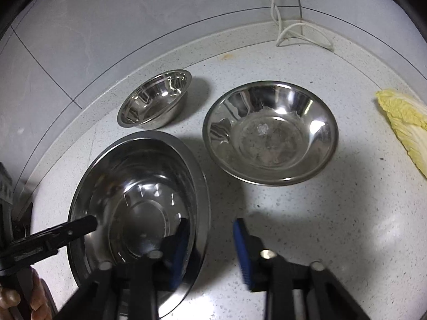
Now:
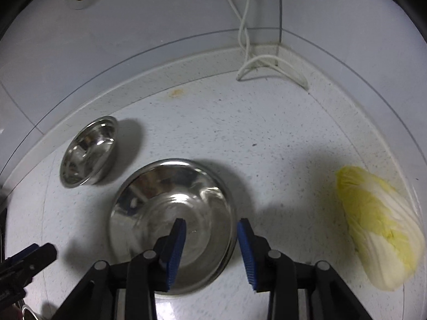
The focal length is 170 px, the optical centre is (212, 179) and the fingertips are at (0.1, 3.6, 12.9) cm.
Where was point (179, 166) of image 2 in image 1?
[269, 84]
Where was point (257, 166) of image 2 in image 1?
[319, 94]
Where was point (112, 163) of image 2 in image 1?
[182, 106]
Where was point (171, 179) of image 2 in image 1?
[260, 98]
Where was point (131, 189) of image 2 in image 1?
[226, 106]
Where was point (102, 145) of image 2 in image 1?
[166, 96]
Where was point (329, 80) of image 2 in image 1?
[348, 40]
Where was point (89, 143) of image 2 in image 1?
[150, 96]
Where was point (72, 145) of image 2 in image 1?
[133, 95]
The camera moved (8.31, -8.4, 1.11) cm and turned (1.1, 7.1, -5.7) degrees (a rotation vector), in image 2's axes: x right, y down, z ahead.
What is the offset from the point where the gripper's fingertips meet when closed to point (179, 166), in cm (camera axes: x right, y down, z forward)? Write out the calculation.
In image 1: (269, 84)
Lens distortion: too large to triangulate
Depth ≈ 15.7 cm
Right of the camera = (x - centre x) * depth / focal length = (179 - 212) * 15.7 / 170 = -3.0 cm
Down from the camera = (y - centre y) * depth / focal length = (166 - 179) * 15.7 / 170 = -1.2 cm
Offset = (right, down, depth) - fingertips = (-3.0, -1.2, 15.7) - (0.1, 3.6, 12.9) = (-3.1, -4.8, 2.8) cm
Between the fingers? no
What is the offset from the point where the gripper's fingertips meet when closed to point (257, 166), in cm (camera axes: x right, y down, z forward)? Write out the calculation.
In image 1: (319, 94)
Lens distortion: too large to triangulate
Depth ≈ 18.4 cm
Right of the camera = (x - centre x) * depth / focal length = (257 - 212) * 18.4 / 170 = 4.9 cm
Down from the camera = (y - centre y) * depth / focal length = (166 - 179) * 18.4 / 170 = -1.4 cm
Offset = (right, down, depth) - fingertips = (4.9, -1.4, 18.4) - (0.1, 3.6, 12.9) = (4.8, -5.0, 5.5) cm
Between the fingers? no
